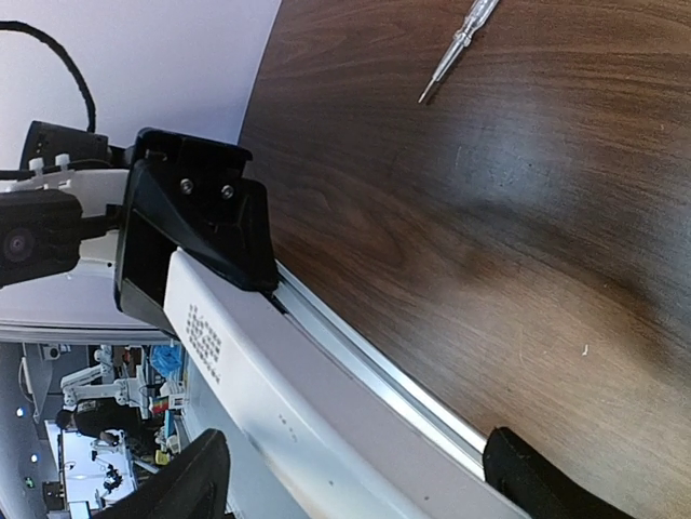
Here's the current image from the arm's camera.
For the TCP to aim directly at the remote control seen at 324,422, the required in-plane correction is 0.7cm to the left and 2.6cm up.
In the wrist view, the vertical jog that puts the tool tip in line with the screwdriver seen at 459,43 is 14.0cm up.
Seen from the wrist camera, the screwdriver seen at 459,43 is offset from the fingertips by 8.0cm to the right.
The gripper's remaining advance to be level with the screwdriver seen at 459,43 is 22.1cm.
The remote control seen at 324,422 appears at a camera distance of 7.2cm.
